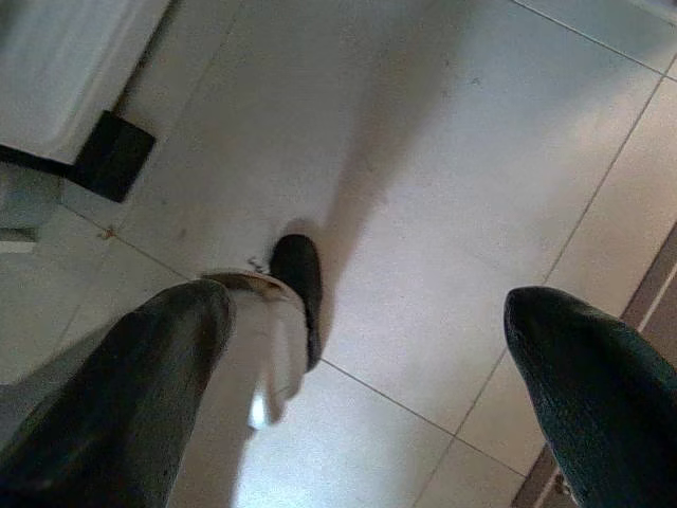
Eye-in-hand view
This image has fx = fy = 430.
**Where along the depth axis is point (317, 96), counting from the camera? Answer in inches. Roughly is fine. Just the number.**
24

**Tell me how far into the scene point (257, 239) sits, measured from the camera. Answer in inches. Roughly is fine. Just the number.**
25

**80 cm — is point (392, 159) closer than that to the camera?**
Yep

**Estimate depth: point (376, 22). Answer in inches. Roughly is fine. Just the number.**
23

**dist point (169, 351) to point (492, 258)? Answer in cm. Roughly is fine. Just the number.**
58

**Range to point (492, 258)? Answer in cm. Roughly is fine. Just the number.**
60

